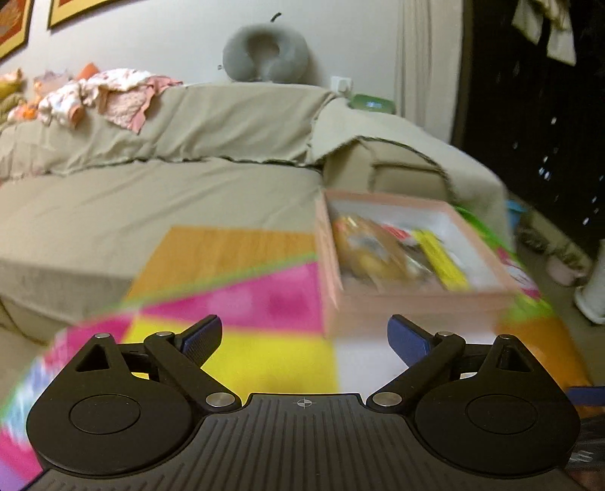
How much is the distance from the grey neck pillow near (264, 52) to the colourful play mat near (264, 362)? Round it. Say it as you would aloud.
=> One hundred thirteen centimetres.
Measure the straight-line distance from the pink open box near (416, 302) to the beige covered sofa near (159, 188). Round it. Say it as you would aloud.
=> Sixty-nine centimetres.
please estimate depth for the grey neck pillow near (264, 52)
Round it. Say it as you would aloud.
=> Eighty-nine centimetres.
